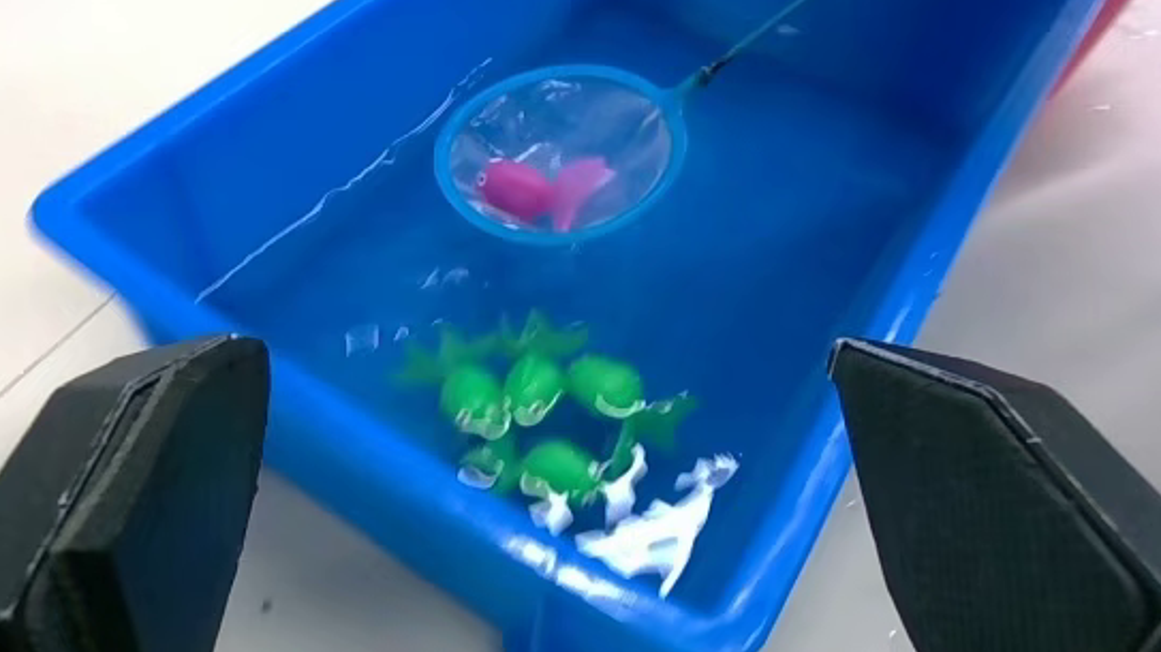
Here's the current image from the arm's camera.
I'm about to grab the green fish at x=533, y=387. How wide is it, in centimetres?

1.5 centimetres

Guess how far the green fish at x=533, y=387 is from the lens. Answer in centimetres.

23.9 centimetres

